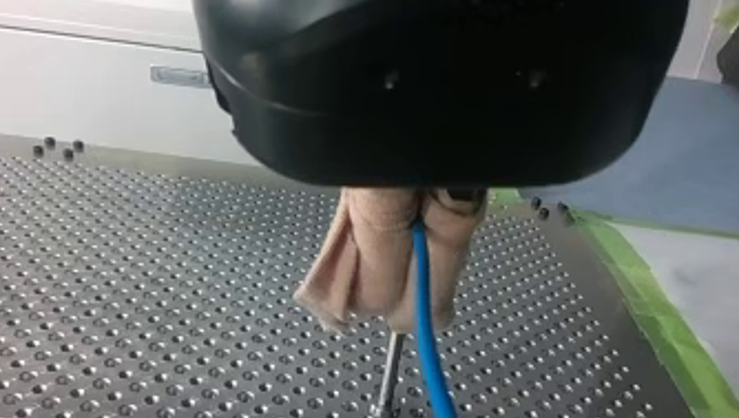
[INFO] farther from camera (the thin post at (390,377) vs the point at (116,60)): point at (116,60)
